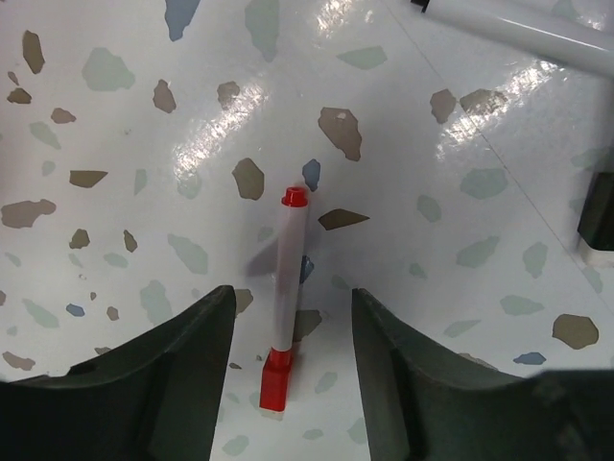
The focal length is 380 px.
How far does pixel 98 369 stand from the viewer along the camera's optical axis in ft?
0.231

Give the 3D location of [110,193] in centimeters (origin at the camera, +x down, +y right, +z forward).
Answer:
(-1.7, -8.4, 15.4)

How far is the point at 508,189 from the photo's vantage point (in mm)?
128

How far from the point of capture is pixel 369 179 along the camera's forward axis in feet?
0.442

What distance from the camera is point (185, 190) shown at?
148 millimetres

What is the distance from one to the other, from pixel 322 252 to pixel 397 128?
0.180ft

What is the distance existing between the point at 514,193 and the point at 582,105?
3.3 centimetres

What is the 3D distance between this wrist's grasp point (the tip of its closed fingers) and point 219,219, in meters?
0.042

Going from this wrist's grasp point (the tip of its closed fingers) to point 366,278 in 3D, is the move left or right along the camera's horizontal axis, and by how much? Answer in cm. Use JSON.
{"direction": "right", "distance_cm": 3.0}

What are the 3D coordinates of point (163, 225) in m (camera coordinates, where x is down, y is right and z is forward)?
(-0.003, -0.063, 0.156)

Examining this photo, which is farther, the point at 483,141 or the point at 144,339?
the point at 483,141

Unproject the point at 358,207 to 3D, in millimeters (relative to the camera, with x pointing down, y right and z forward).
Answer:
(-10, 17, 140)

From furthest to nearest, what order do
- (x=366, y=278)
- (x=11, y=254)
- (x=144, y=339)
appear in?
(x=11, y=254) > (x=366, y=278) > (x=144, y=339)

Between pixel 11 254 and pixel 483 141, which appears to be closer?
pixel 483 141

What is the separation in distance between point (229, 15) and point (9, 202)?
129 mm

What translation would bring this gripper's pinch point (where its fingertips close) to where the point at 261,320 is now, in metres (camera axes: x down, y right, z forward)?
(0.015, -0.015, 0.020)

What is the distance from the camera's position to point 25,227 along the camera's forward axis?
0.552 ft

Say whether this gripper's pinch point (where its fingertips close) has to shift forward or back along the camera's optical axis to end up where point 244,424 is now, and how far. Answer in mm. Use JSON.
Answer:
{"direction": "forward", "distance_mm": 50}

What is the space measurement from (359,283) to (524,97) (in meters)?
0.087

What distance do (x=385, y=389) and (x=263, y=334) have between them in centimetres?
9.9

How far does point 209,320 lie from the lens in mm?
107

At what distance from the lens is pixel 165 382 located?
0.074 m

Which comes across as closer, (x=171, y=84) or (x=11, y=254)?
(x=171, y=84)

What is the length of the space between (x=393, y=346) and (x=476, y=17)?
9.7 centimetres

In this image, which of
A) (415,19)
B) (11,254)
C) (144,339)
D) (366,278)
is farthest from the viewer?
(11,254)

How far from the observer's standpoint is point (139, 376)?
0.217 feet

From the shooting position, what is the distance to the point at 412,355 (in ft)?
0.265
